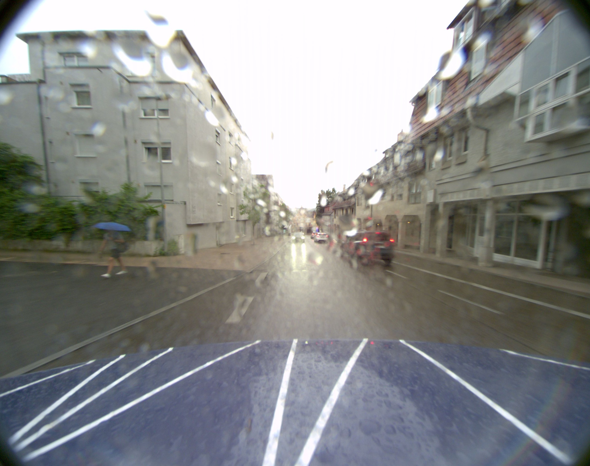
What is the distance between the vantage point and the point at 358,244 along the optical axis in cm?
1008

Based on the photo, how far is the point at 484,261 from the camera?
928 centimetres

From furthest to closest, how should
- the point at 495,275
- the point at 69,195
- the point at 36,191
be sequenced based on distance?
the point at 69,195 > the point at 36,191 > the point at 495,275

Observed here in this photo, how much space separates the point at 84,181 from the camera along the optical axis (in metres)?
12.2

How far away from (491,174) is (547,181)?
1943 mm

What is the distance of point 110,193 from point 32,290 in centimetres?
880

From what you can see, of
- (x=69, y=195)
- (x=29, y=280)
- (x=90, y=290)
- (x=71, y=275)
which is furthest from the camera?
(x=69, y=195)

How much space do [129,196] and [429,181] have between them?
1819 centimetres

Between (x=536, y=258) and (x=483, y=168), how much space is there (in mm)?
6057

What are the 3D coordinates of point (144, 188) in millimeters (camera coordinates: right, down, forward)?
(-9913, -3089, 13567)

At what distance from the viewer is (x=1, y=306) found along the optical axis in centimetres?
439

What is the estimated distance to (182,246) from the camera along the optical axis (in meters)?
12.2

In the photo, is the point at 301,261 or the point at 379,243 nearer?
the point at 379,243

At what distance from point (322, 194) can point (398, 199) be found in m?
59.3

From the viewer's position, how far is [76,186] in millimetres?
12263

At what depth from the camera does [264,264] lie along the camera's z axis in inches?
427

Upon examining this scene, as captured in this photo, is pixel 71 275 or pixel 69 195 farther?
pixel 69 195

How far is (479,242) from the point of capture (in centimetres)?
1205

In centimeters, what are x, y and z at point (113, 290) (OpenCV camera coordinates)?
(-510, 154, 579)

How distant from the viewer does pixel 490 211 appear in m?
9.09

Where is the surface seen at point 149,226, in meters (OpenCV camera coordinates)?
(-7.44, -0.45, 10.50)

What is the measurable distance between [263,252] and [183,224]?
5873mm

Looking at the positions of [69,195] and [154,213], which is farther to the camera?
[69,195]
